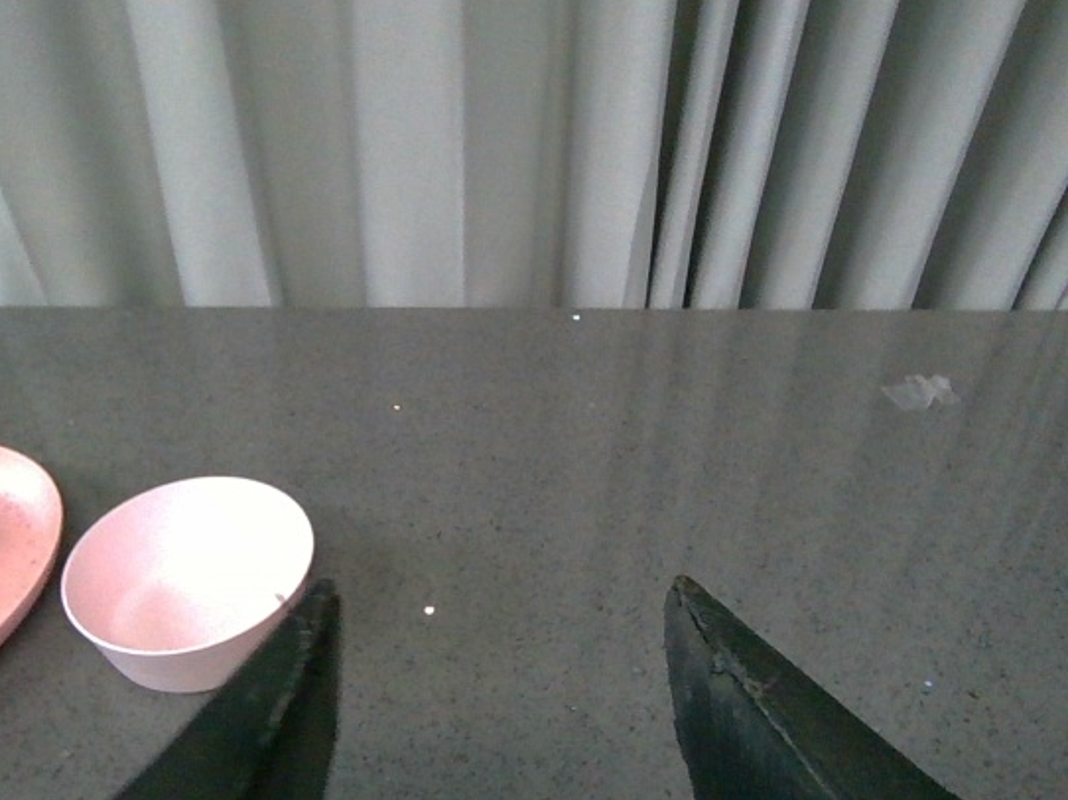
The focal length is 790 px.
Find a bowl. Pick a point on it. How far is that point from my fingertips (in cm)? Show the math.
Where the fingertips would meet: pixel (499, 599), depth ≈ 10.0 cm
Bowl: pixel (190, 572), depth ≈ 43.0 cm
Ahead = object depth − fingertip depth = 43.0 − 10.0 = 33.0 cm
Right of the fingertips ≈ -14.4 cm
Down from the fingertips ≈ 5.9 cm
Straight-line distance = √(ahead² + right² + down²) = √(33.0² + (-14.4)² + 5.9²) = 36.5 cm
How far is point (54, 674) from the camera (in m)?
0.377
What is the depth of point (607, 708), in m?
0.362
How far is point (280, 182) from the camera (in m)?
0.687
